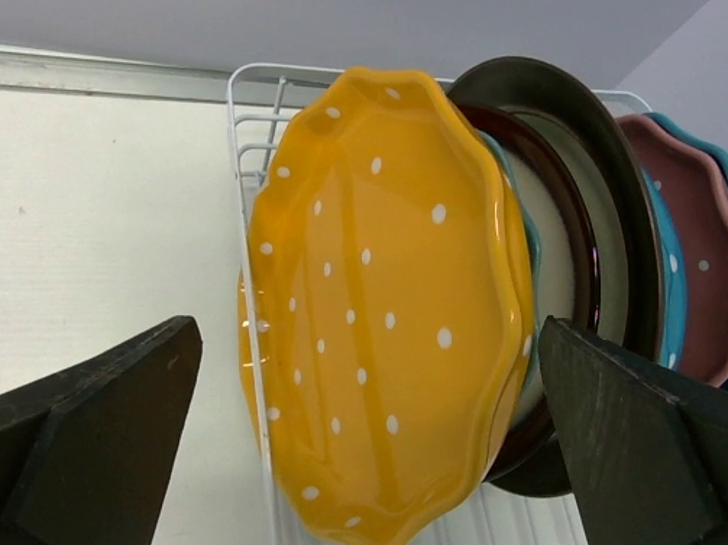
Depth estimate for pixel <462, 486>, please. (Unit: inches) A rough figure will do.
about 8 inches
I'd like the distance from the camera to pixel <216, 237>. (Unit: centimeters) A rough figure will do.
about 39 centimeters
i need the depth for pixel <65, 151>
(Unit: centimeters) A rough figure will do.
about 38 centimeters
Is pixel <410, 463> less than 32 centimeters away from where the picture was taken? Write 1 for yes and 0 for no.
1
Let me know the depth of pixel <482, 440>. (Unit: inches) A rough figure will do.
about 7 inches
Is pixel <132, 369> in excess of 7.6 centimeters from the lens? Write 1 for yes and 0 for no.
1
